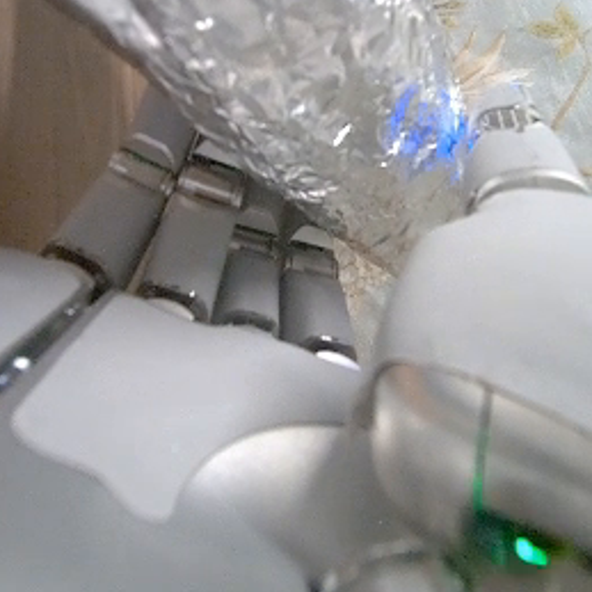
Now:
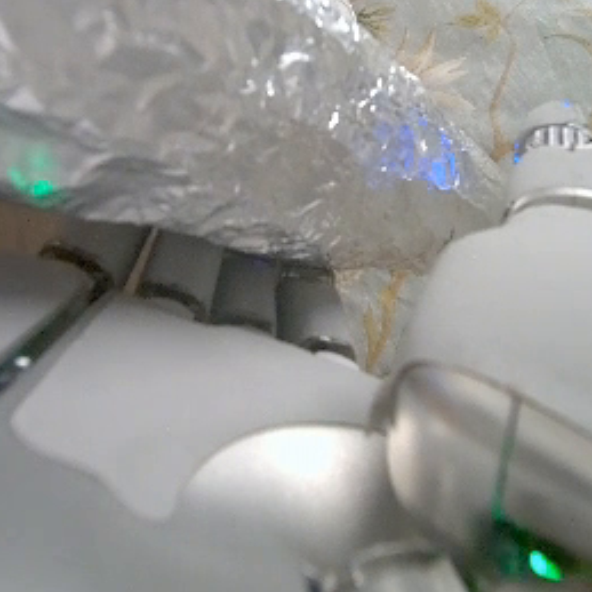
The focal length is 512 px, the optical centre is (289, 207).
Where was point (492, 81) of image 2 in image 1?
[558, 99]
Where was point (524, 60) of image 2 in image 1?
out of view
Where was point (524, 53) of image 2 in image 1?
out of view
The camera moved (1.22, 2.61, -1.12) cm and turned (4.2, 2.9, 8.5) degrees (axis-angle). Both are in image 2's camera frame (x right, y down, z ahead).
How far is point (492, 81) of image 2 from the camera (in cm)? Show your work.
In image 1: (558, 99)
Lens distortion: small, but non-square pixels can throw off triangulation
Estimated depth ~ 53.3 cm
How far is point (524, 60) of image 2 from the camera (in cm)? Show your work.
In image 1: out of view, so can't triangulate
Estimated depth ~ 52.5 cm
